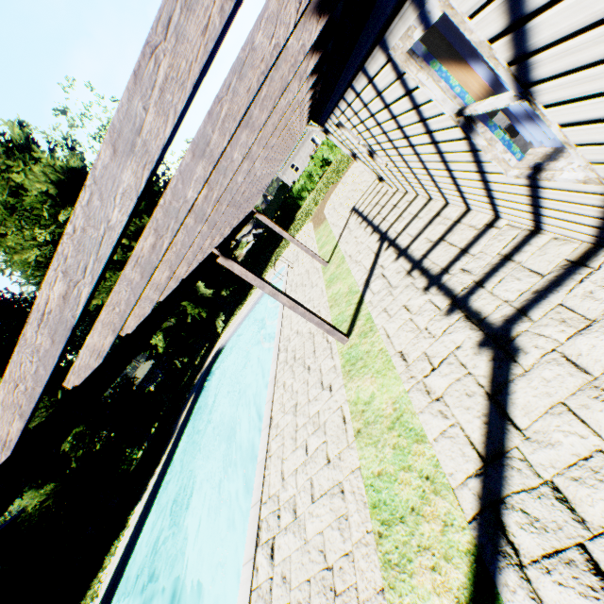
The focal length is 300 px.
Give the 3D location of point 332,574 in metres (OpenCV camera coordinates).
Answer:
(0.33, 2.89, 3.21)

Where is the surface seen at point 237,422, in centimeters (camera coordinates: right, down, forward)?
(-352, 655, 1644)

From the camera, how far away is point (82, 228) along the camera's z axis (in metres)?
1.09

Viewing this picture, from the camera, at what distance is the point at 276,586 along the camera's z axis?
149 inches

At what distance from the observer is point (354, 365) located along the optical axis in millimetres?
5219

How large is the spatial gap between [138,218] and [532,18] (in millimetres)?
25394

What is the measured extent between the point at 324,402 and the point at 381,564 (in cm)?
263

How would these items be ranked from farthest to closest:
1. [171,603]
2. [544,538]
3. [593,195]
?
1. [171,603]
2. [593,195]
3. [544,538]

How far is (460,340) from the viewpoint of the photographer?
141 inches

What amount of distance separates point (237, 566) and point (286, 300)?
9475 millimetres

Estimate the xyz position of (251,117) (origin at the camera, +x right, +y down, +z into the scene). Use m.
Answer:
(-0.39, -1.41, 2.31)

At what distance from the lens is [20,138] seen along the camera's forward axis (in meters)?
22.2

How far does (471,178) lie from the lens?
3668 mm

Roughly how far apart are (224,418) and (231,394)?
172cm

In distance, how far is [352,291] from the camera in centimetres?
718

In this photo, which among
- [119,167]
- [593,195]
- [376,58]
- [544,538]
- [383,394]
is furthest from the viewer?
[383,394]

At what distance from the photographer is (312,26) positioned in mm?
2090

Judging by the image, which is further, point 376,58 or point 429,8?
point 376,58

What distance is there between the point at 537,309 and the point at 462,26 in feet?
8.22

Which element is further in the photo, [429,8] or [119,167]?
[429,8]

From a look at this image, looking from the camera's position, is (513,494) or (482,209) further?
(482,209)

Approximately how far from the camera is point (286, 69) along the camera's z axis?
86.2 inches

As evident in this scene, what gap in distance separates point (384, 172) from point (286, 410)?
247 inches
